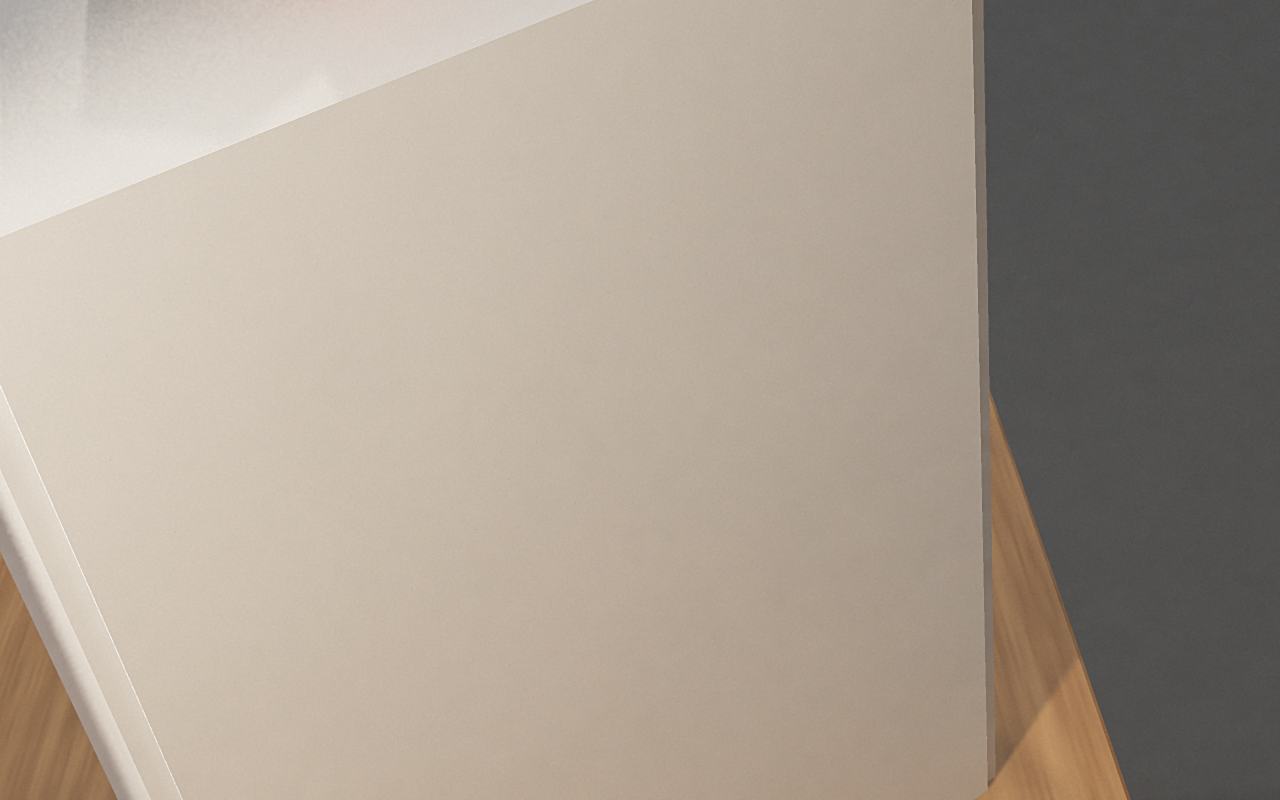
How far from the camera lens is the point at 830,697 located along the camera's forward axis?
675 mm

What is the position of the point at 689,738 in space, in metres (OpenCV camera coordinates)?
(0.018, 0.124, 0.637)

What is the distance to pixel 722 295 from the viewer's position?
1.790 ft

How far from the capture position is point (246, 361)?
460 millimetres

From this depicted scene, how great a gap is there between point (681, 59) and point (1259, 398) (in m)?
1.718

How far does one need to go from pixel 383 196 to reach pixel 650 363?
0.381 ft

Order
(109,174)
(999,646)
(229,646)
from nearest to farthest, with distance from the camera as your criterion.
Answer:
(109,174) → (229,646) → (999,646)

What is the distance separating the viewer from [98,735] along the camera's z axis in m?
0.640

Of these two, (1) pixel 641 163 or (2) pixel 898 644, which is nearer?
(1) pixel 641 163

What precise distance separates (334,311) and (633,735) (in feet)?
0.730

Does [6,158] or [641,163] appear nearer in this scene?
[6,158]

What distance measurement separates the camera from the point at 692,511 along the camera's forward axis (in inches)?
22.95

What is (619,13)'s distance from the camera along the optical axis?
0.476 m

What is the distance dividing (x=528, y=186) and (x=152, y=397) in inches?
4.61

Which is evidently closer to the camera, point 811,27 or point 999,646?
point 811,27

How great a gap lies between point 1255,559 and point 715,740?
1.350 m

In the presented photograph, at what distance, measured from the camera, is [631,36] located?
0.482 m

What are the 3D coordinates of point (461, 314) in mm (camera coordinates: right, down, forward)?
(-50, -24, 492)

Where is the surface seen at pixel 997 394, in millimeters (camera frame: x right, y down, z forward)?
(436, -7, 2125)

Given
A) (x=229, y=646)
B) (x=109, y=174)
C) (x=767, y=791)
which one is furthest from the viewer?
(x=767, y=791)

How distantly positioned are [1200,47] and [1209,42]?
0.022m

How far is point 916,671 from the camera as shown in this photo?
0.700 m

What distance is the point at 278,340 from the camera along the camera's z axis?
1.517 ft
